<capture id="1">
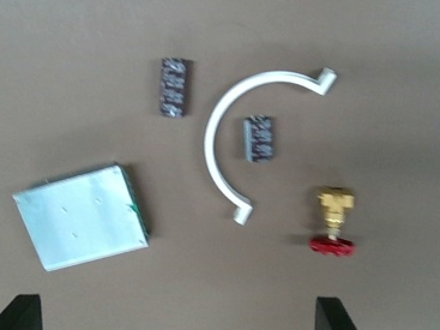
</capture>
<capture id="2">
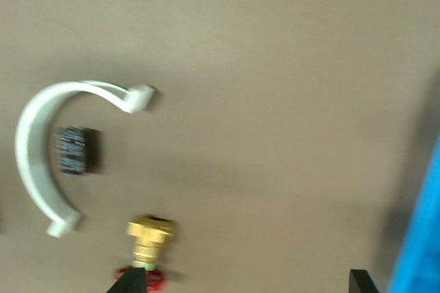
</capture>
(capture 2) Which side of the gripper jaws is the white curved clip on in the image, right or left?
left
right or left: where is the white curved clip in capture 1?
right
